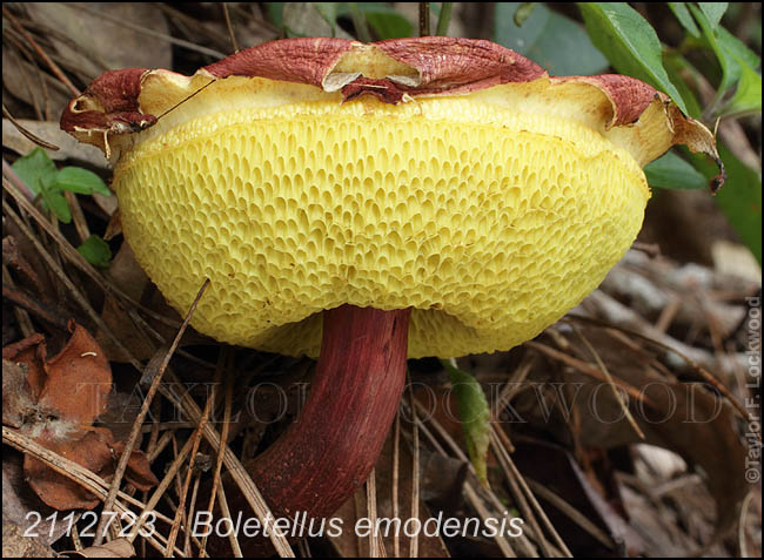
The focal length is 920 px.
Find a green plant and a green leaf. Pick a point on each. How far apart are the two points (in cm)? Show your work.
Green plant: pixel (57, 200), depth ≈ 13.5 cm
Green leaf: pixel (471, 417), depth ≈ 14.2 cm
Difference across the image ≈ 7.0 cm
Depth difference = 14.2 - 13.5 = 0.7 cm
Total distance = sqrt(difference across the image^2 + depth difference^2) = sqrt(7.0^2 + 0.7^2) = 7.0 cm
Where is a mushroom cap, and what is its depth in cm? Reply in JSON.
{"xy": [381, 188], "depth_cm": 10.3}
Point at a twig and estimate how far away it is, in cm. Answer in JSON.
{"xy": [141, 417], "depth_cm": 12.0}
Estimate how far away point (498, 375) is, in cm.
17.5
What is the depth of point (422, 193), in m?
0.104
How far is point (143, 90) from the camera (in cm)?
10.3
